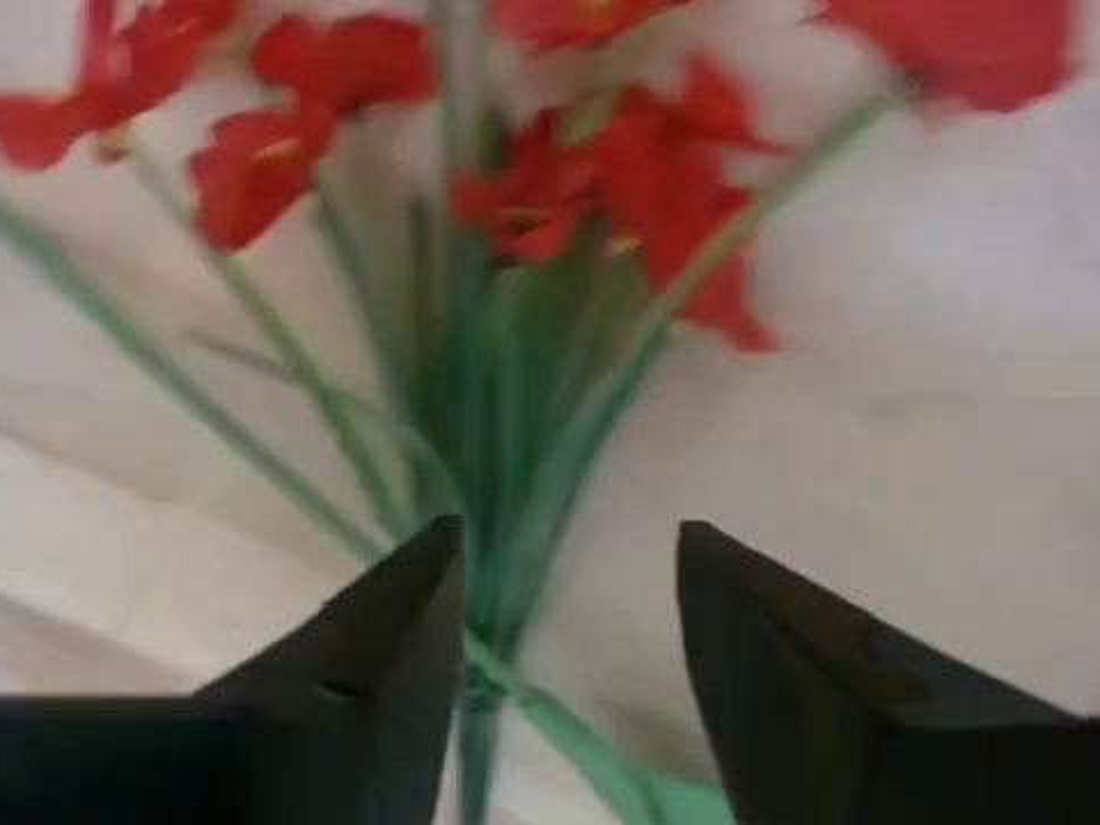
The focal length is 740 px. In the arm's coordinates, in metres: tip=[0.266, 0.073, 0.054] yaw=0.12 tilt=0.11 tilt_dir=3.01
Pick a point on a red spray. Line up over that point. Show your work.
Red spray: at (560, 161)
Spot straight below the gripper: (579, 417)
Gap right in the picture ~ -0.005 m
Gap up in the picture ~ 0.053 m
Picture right, in the arm's axes = (cos(yaw), sin(yaw)) = (cos(0.12), sin(0.12)) = (0.993, 0.120)
Picture up, in the arm's axes = (-sin(yaw), cos(yaw)) = (-0.120, 0.993)
Move = gap right * picture right + gap up * picture up = -0.005 * (0.993, 0.120) + 0.053 * (-0.120, 0.993) = (-0.011, 0.052) m
Target = tip + move = (0.266, 0.073) + (-0.011, 0.052) = (0.255, 0.125) m
Length of the move = sqrt((-0.011)**2 + 0.052**2) = 0.053 m
Lined up before moving (within 0.02 m)? 0.053 >= 0.02, so no
